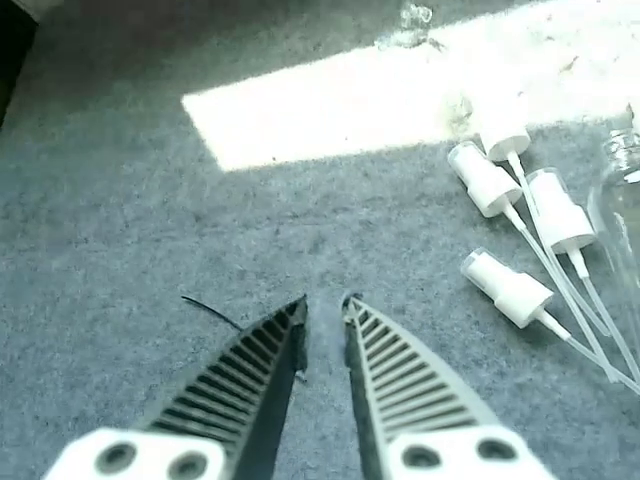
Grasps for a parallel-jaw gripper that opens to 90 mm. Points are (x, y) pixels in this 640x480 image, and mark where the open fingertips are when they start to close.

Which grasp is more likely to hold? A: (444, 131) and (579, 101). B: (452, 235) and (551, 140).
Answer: B

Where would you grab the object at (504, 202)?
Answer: [[454, 219], [602, 195]]

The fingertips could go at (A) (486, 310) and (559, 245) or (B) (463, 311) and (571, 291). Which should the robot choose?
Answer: B

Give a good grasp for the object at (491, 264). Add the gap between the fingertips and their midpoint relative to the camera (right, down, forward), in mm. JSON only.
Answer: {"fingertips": [[444, 272], [599, 320]], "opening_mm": 72, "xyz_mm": [95, 27, 220]}

